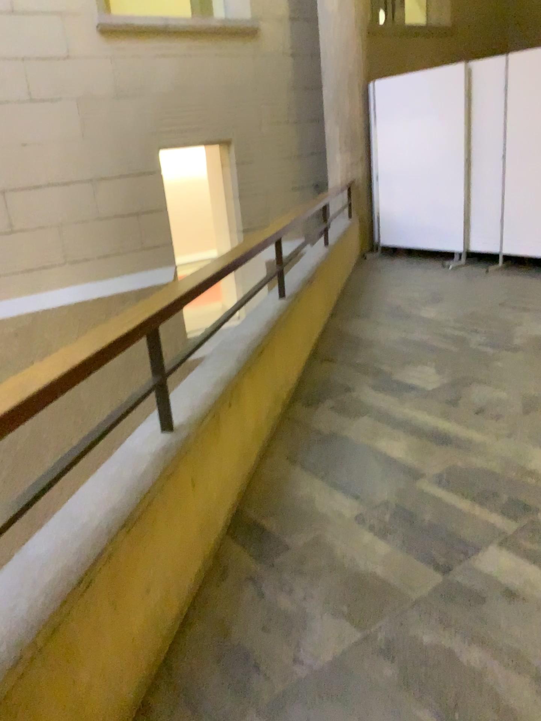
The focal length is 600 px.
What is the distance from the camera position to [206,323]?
301cm

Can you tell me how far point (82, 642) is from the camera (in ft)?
4.40

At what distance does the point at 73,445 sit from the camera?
1511 millimetres

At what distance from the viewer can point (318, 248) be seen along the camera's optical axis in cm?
469

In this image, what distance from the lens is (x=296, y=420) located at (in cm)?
319

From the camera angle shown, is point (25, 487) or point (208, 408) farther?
point (208, 408)

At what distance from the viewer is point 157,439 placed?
2012mm

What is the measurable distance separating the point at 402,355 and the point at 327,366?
1.71 feet

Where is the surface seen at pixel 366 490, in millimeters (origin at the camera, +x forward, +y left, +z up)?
(2480, -400, -568)

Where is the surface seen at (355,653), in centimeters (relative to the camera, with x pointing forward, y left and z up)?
(169, -24, -85)

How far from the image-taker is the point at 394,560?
205 cm

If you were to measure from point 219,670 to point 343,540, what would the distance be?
68 cm

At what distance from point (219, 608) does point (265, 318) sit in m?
1.73

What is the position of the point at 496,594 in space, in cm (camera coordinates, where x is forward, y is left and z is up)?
(185, -70, -75)

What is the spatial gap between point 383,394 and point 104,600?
225cm

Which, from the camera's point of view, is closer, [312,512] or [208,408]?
[208,408]

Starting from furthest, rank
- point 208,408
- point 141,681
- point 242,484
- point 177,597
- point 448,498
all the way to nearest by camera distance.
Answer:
point 242,484
point 448,498
point 208,408
point 177,597
point 141,681

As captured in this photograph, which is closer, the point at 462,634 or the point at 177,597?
the point at 462,634

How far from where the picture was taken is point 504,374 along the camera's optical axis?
3514 mm

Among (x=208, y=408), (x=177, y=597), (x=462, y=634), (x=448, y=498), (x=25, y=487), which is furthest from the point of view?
(x=448, y=498)

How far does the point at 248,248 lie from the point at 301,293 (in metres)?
1.05

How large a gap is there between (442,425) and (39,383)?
2.15 meters

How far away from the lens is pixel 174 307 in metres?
2.01
